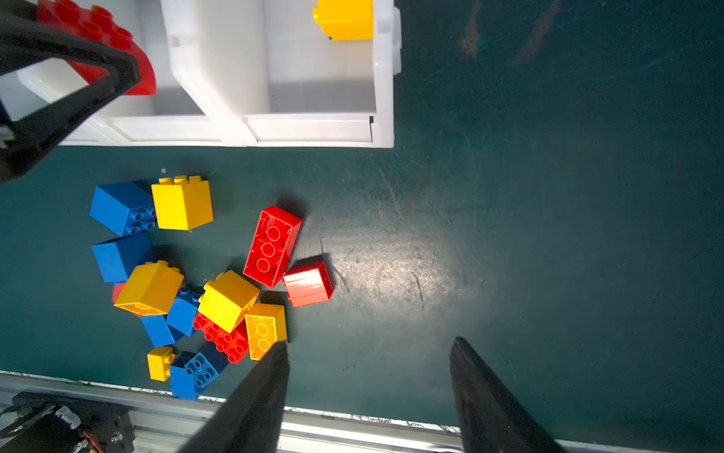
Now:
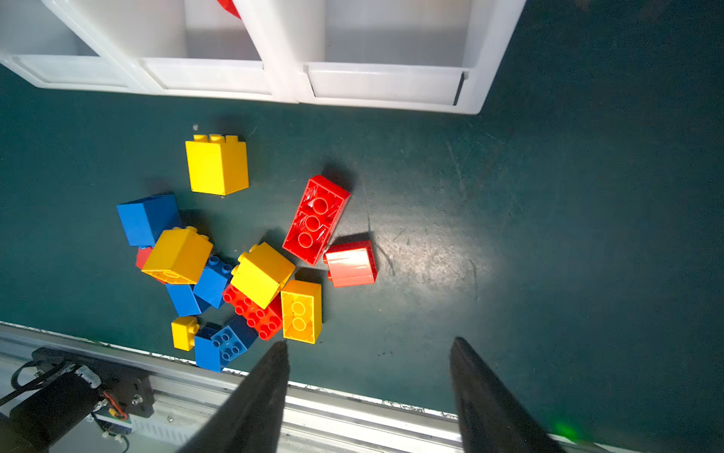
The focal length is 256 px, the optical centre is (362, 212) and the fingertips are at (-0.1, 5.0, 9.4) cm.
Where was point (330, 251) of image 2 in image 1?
[287, 273]
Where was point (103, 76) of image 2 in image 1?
[75, 134]
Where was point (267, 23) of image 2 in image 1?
[204, 90]
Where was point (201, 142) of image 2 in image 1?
[165, 184]
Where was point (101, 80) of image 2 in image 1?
[74, 137]
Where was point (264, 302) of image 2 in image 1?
[229, 326]
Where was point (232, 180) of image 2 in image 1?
[195, 216]
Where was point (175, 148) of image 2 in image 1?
[143, 191]
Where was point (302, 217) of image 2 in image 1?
[259, 244]
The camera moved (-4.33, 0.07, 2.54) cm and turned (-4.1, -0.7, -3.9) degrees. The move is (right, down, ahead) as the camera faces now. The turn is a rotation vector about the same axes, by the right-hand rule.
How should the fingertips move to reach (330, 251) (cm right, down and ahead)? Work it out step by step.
In image 1: (287, 273)
Lens distortion: small
With the camera's turn undone = (287, 273) rotated by (4.1, 0.7, 3.9) degrees = (288, 249)
Disparity in x = 288 - 330 = -42 px
Pixels from centre = 288 - 362 = -74 px
Depth = (focal length * move right - pixels from centre * move ahead) / disparity = (256 * (-4.33) - (-74) * 2.54) / (-42) = (-1108.48 - (-187.96)) / (-42) = -920.52 / (-42) = 21.9 cm
Right of the camera ≈ -2.8 cm
Down from the camera ≈ 3.1 cm
From the fingertips = (right, down, depth) - fingertips = (-2.8, 3.1, 21.9) - (-0.1, 5.0, 9.4) = (-2.7, -1.9, 12.5) cm
Would the fingertips close on that exact spot? no
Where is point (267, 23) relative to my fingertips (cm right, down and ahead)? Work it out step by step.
In image 1: (204, 90)
Lens distortion: small
With the camera's turn undone = (204, 90) rotated by (4.1, 0.7, 3.9) degrees = (212, 57)
Disparity in x = 212 - 267 = -55 px
Pixels from centre = 212 - 362 = -150 px
Depth = (focal length * move right - pixels from centre * move ahead) / disparity = (256 * (-4.33) - (-150) * 2.54) / (-55) = (-1108.48 - (-381)) / (-55) = -727.48 / (-55) = 13.2 cm
Right of the camera ≈ -5.0 cm
Down from the camera ≈ -9.1 cm
From the fingertips = (right, down, depth) - fingertips = (-5.0, -9.1, 13.2) - (-0.1, 5.0, 9.4) = (-4.9, -14.1, 3.8) cm
Would the fingertips close on that exact spot? no
